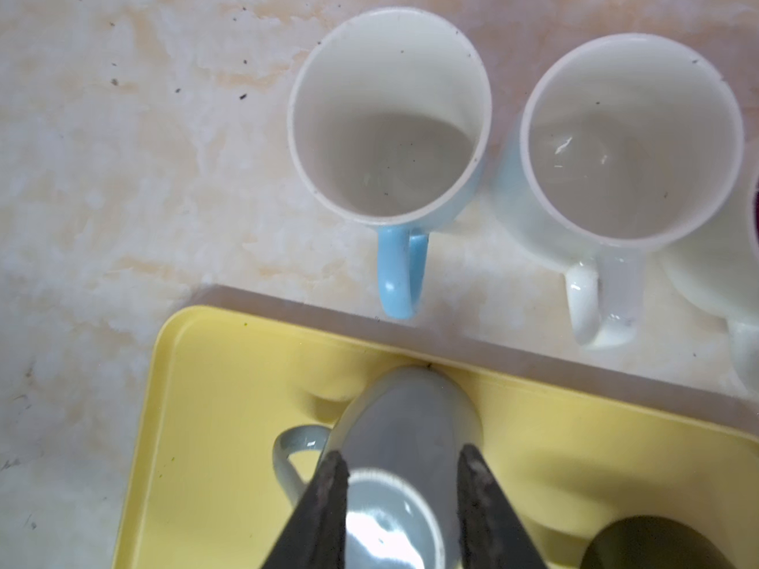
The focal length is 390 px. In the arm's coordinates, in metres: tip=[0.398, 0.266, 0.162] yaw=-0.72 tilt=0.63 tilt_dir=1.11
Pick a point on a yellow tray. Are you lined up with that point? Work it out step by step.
Yellow tray: pixel (590, 460)
Where the gripper would land, going straight down: (442, 388)
Gap right in the picture ≈ 0.080 m
Gap up in the picture ≈ -0.039 m
Picture right, in the arm's axes = (cos(yaw), sin(yaw)) = (cos(-0.72), sin(-0.72)) = (0.752, -0.659)
Picture up, in the arm's axes = (-sin(yaw), cos(yaw)) = (0.659, 0.752)
Move = gap right · picture right + gap up · picture up = 0.080 · (0.752, -0.659) + (-0.039) · (0.659, 0.752) = (0.034, -0.082) m
New position = tip + move = (0.398, 0.266) + (0.034, -0.082) = (0.432, 0.184) m
Length of the move = √(0.034² + (-0.082)²) = 0.089 m
Lined up (within 0.02 m)? 0.089 ≥ 0.02, so no
